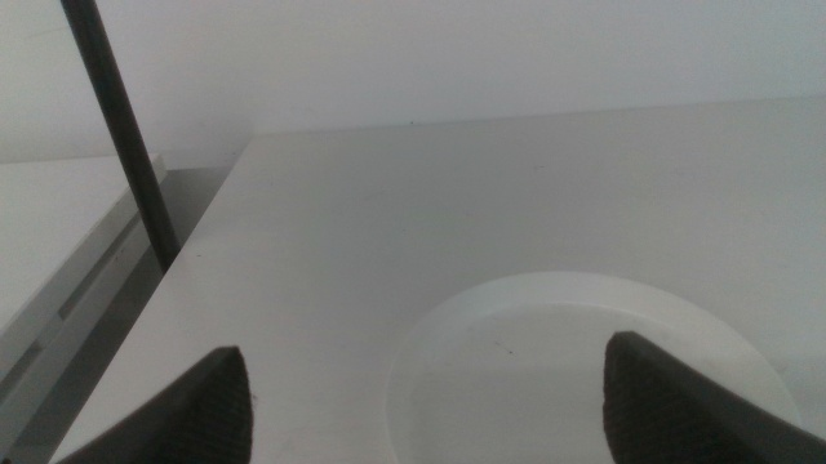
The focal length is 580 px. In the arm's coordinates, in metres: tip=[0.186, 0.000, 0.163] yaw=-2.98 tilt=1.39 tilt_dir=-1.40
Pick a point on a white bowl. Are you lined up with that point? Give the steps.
White bowl: pixel (582, 361)
Going straight down, the gripper lands: below the image
Offset right in the image ≈ 0.082 m
Offset up in the image ≈ 0.147 m
Image right, in the arm's axes = (cos(yaw), sin(yaw)) = (cos(-2.98), sin(-2.98)) = (-0.987, -0.161)
Image up, in the arm's axes = (-sin(yaw), cos(yaw)) = (0.161, -0.987)
Move = offset right × image right + offset up × image up = 0.082 × (-0.987, -0.161) + 0.147 × (0.161, -0.987) = (-0.057, -0.158) m
New position = tip + move = (0.186, 0.000) + (-0.057, -0.158) = (0.129, -0.158) m
Length of the move = √((-0.057)² + (-0.158)²) = 0.168 m
Lined up (within 0.02 m)? 0.168 ≥ 0.02, so no
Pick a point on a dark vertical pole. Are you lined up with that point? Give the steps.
Dark vertical pole: pixel (123, 129)
Going straight down, the gripper lands: below the image
Offset right in the image ≈ -0.198 m
Offset up in the image ≈ 0.285 m
Image right, in the arm's axes = (cos(yaw), sin(yaw)) = (cos(-2.98), sin(-2.98)) = (-0.987, -0.161)
Image up, in the arm's axes = (-sin(yaw), cos(yaw)) = (0.161, -0.987)
Move = offset right × image right + offset up × image up = -0.198 × (-0.987, -0.161) + 0.285 × (0.161, -0.987) = (0.241, -0.249) m
New position = tip + move = (0.186, 0.000) + (0.241, -0.249) = (0.427, -0.249) m
Length of the move = √(0.241² + (-0.249)²) = 0.347 m
Lined up (within 0.02 m)? 0.347 ≥ 0.02, so no
